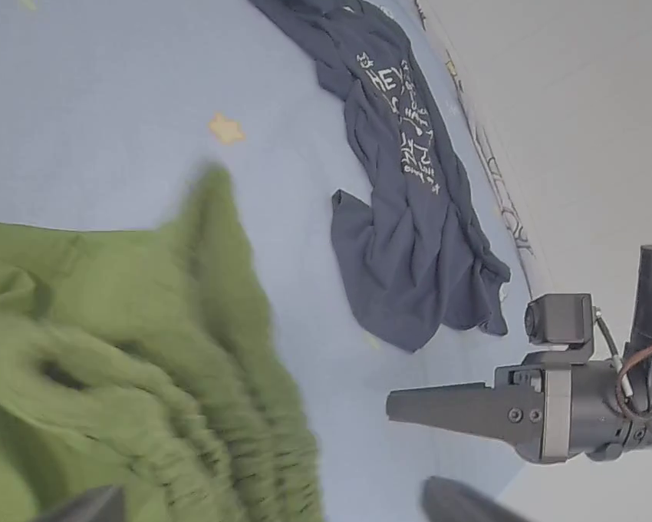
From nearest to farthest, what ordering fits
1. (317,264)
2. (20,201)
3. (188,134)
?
1. (20,201)
2. (188,134)
3. (317,264)

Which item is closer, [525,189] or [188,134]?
[188,134]

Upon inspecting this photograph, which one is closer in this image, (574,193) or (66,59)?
(66,59)

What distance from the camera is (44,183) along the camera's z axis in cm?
22.0

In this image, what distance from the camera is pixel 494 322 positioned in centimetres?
56.9

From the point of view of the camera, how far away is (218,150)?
33.8cm

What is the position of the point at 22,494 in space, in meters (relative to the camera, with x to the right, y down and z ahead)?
(-0.158, 0.123, 0.150)

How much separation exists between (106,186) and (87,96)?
0.084 m

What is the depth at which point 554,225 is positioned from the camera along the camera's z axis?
29.93 inches

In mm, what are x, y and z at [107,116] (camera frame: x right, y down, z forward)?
(-166, -116, 272)

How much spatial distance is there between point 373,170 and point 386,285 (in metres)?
0.166

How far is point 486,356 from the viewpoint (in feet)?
1.774

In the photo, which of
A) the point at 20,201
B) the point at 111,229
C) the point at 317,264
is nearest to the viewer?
the point at 20,201

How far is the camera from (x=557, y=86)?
29.39 inches

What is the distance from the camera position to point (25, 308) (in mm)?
188

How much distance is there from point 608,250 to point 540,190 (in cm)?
18.2

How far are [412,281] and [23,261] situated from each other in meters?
0.369

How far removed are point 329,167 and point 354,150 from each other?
6.7 cm

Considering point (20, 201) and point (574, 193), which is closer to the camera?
point (20, 201)

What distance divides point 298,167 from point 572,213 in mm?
617

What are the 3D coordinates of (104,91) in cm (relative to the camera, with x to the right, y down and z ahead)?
(-17.3, -14.0, 27.7)

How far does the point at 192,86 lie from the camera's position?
0.344 meters

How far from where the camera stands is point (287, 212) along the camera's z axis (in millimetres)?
368
